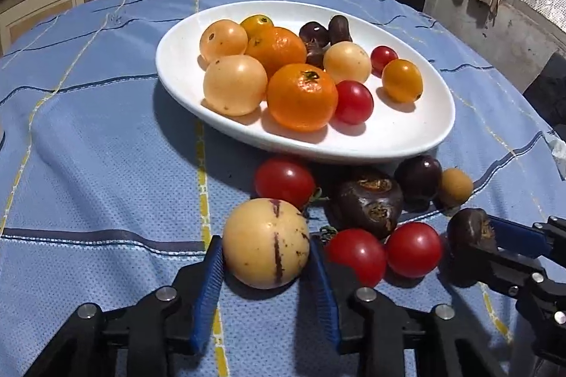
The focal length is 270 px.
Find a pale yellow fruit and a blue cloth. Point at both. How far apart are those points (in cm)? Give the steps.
Pale yellow fruit: pixel (265, 233), depth ≈ 10.3 cm
Blue cloth: pixel (88, 206), depth ≈ 13.0 cm
Gap in the image plane ≈ 10.2 cm
Depth gap = 13.0 - 10.3 = 2.7 cm
Distance = √(gap in the image plane² + depth gap²) = √(10.2² + 2.7²) = 10.6 cm
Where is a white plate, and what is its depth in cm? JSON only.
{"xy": [394, 133], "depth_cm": 18.4}
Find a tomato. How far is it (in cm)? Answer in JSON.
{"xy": [355, 249], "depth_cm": 11.0}
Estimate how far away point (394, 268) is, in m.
0.117
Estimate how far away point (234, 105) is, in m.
0.158
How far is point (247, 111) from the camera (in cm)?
16.4
